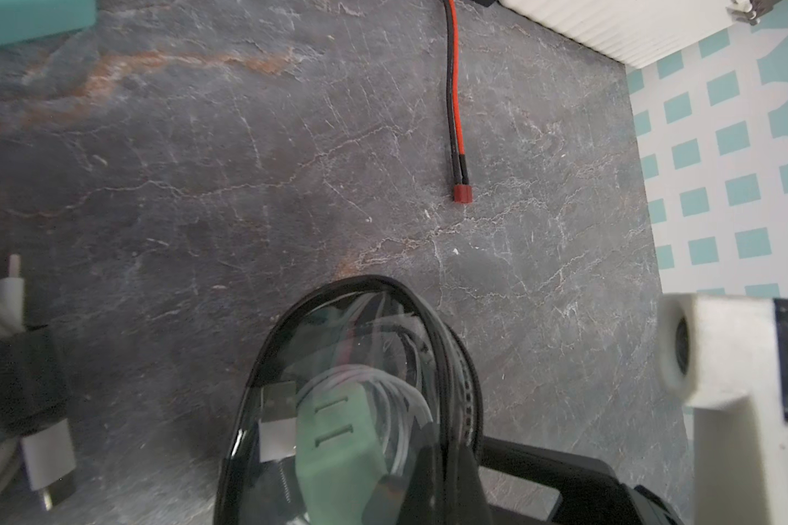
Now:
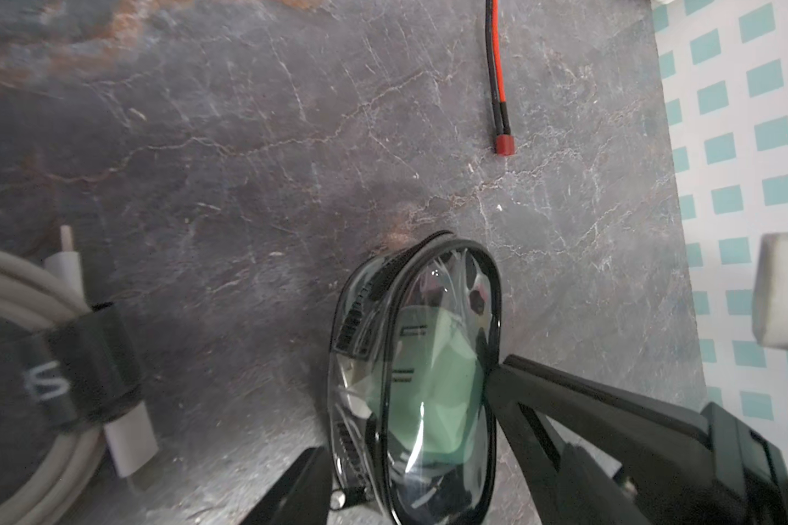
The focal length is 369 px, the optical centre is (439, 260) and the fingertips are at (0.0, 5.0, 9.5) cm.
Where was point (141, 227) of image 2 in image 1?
[90, 258]
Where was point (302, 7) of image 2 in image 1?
[267, 71]
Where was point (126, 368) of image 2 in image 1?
[49, 386]
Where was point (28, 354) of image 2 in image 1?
out of view
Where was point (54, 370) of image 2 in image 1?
out of view
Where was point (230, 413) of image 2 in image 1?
[156, 436]
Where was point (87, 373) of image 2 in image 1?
[8, 388]
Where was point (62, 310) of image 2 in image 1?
out of view
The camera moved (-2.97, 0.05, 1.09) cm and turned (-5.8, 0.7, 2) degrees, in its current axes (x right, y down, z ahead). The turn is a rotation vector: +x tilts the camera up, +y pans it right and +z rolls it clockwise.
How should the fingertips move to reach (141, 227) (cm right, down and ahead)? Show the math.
In image 1: (90, 258)
Lens distortion: small
Without the rotation = (90, 258) rotated by (5.8, -0.7, -2) degrees = (79, 233)
Parallax in x = 79 - 141 = -62 px
Pixels from centre = 79 - 439 = -360 px
Depth = (focal length × move right - pixels from centre × move ahead) / parallax = (369 × (-2.97) - (-360) × 1.09) / (-62) = (-1095.93 - (-392.4)) / (-62) = -703.53 / (-62) = 11.3 cm
Right of the camera = (x - centre x) × depth / focal length = (141 - 439) × 11.3 / 369 = -9.1 cm
Down from the camera = (y - centre y) × depth / focal length = (227 - 260) × 11.3 / 369 = -1.0 cm
Offset = (right, down, depth) - fingertips = (-9.1, -1.0, 11.3) - (0.0, 5.0, 9.5) = (-9.1, -6.0, 1.8) cm
If I closed now, would that point be between the fingertips? no
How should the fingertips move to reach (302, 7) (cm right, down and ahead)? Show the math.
In image 1: (267, 71)
Lens distortion: small
Without the rotation = (267, 71) rotated by (5.8, -0.7, -2) degrees = (243, 27)
Parallax in x = 243 - 302 = -59 px
Pixels from centre = 243 - 439 = -196 px
Depth = (focal length × move right - pixels from centre × move ahead) / parallax = (369 × (-2.97) - (-196) × 1.09) / (-59) = (-1095.93 - (-213.64)) / (-59) = -882.29 / (-59) = 15.0 cm
Right of the camera ≈ -5.6 cm
Down from the camera ≈ -9.6 cm
Offset = (right, down, depth) - fingertips = (-5.6, -9.6, 15.0) - (0.0, 5.0, 9.5) = (-5.6, -14.6, 5.5) cm
If I closed now, would that point be between the fingertips? no
